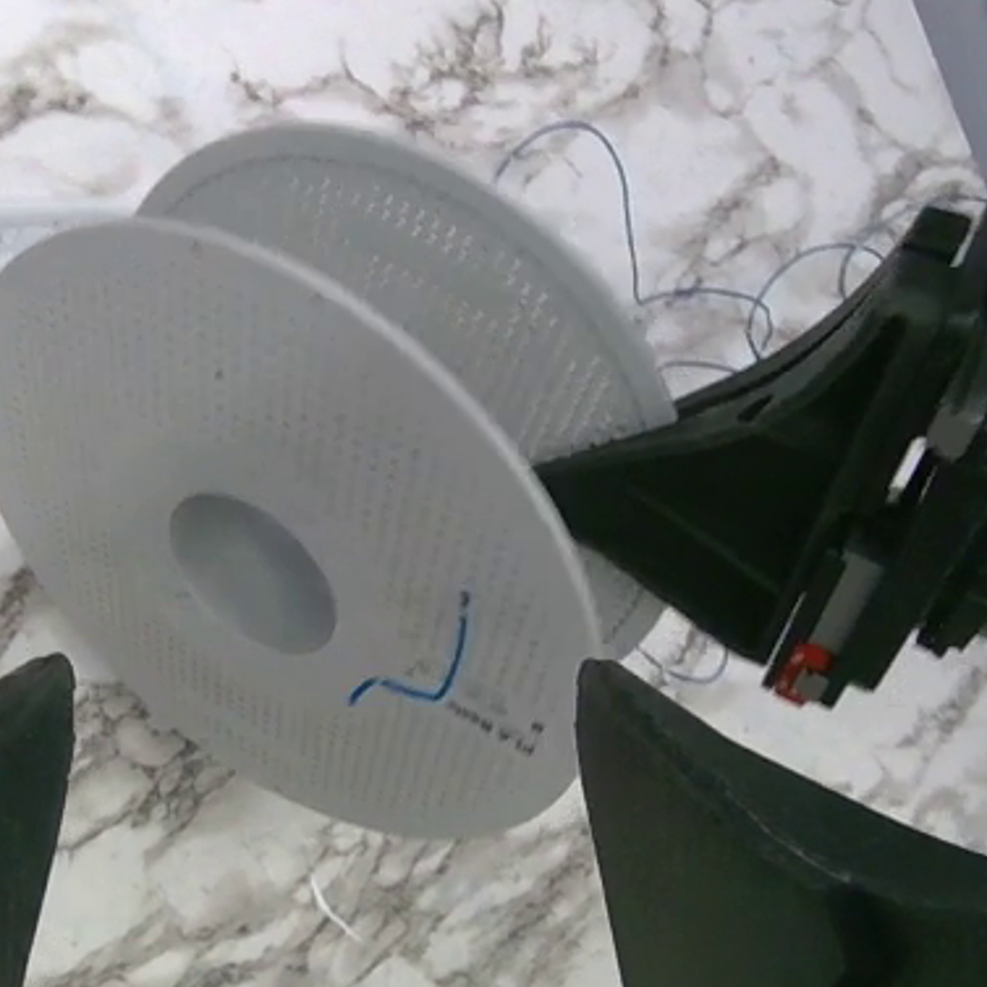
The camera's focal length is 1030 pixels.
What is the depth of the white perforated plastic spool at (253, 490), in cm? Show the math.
Actual span: about 18.8 cm
Edges: (34, 249), (541, 807)
Span in the image = sqrt((541 - 34)^2 + (807 - 249)^2) = 754 px
Depth = focal length * actual span / span in the image = 1030 * 18.8 / 754 = 25.7 cm
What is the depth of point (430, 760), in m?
0.284
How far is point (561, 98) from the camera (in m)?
0.498
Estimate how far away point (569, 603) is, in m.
0.220
